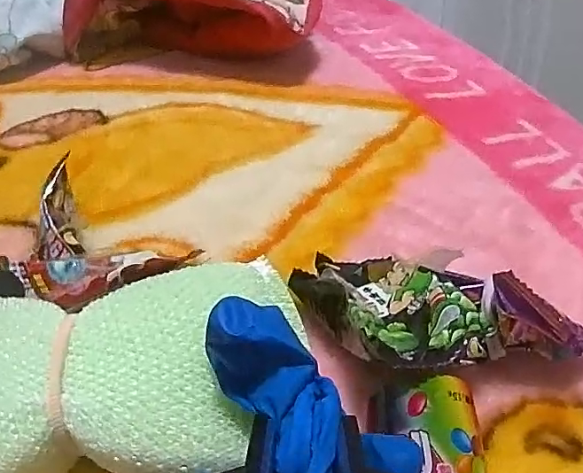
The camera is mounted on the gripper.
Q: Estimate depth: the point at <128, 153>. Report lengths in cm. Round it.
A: 30cm
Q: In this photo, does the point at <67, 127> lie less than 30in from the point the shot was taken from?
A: yes
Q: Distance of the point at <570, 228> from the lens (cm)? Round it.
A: 25cm
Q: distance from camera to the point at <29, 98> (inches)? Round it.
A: 15in
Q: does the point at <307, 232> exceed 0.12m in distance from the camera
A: yes
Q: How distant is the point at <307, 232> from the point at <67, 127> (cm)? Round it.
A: 20cm
